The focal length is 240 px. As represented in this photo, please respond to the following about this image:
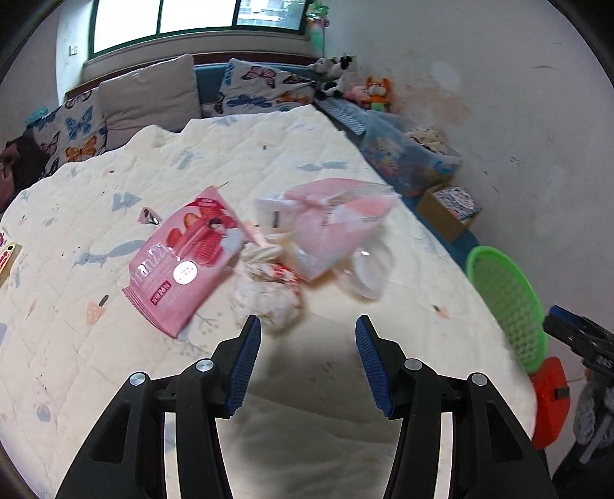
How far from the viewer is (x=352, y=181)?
0.207 meters

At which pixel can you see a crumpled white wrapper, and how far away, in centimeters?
[268,303], 14.7 centimeters

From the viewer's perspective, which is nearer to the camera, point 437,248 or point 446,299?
point 446,299

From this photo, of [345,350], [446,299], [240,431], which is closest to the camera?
[240,431]

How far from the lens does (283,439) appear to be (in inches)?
5.03

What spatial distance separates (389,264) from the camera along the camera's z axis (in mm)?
228

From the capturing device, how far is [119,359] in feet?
0.430

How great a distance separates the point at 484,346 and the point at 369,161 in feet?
3.371

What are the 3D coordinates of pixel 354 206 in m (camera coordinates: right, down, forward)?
(0.039, -0.044, 0.184)

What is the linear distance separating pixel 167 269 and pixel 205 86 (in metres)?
1.439

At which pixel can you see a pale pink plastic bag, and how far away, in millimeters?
(330,218), 175 millimeters

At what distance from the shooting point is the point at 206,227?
18.4 centimetres

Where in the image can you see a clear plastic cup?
[368, 273]

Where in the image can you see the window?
[192, 19]

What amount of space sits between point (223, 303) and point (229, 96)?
1.381 meters

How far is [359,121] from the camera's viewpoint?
3.554ft

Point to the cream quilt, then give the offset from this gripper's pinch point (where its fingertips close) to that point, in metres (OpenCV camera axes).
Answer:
(116, 345), offset (-0.154, 0.033, 0.006)

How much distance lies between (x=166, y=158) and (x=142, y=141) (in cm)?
9.5

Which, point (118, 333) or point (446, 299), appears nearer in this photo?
point (118, 333)

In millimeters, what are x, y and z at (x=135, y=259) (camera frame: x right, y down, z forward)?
(-136, -2, 153)

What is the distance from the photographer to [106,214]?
21.2cm

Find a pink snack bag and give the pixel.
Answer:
[180,261]

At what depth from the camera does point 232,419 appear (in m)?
0.130
